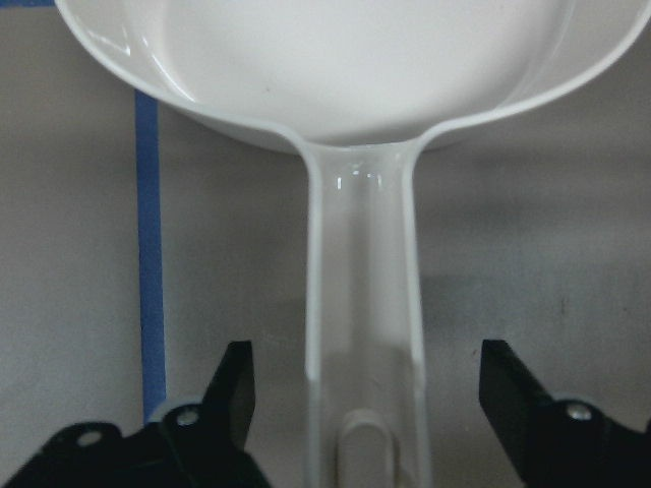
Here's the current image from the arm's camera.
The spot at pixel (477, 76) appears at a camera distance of 8.1 in.
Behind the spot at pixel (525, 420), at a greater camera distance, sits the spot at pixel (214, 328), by 3.7 in.
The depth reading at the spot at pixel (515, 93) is 8.1 in.
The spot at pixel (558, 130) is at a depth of 8.2 in.
